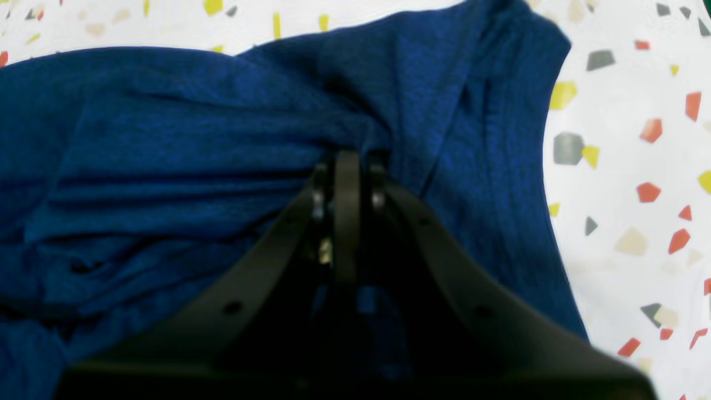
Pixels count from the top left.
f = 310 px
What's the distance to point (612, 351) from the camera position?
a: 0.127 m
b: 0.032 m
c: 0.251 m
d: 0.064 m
a
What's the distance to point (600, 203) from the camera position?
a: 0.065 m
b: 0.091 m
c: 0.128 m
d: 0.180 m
c
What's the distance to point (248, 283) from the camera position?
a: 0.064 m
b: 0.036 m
a
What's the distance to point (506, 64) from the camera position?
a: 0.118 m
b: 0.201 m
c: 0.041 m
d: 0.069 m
a
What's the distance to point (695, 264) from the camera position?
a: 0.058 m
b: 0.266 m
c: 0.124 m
c
